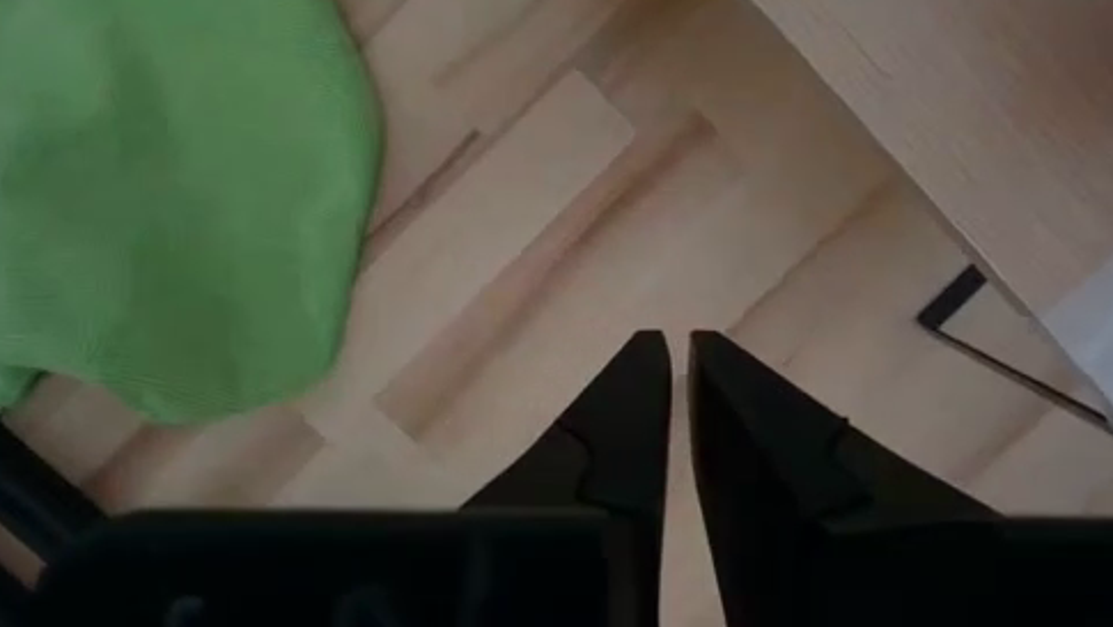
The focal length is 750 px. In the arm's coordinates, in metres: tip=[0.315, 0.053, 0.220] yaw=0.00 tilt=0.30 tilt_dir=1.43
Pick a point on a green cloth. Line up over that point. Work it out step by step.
Green cloth: at (131, 132)
Going straight down, the gripper lands at: (616, 259)
Offset right in the image ≈ -0.207 m
Offset up in the image ≈ 0.056 m
Image right, in the arm's axes = (cos(yaw), sin(yaw)) = (cos(0.00), sin(0.00)) = (1.000, 0.000)
Image up, in the arm's axes = (-sin(yaw), cos(yaw)) = (0.000, 1.000)
Move = offset right × image right + offset up × image up = -0.207 × (1.000, 0.000) + 0.056 × (0.000, 1.000) = (-0.207, 0.056) m
Goal = tip + move = (0.315, 0.053) + (-0.207, 0.056) = (0.108, 0.109) m
Distance to move = √((-0.207)² + 0.056²) = 0.214 m
Lined up to begin with (within 0.02 m)? 0.214 ≥ 0.02, so no
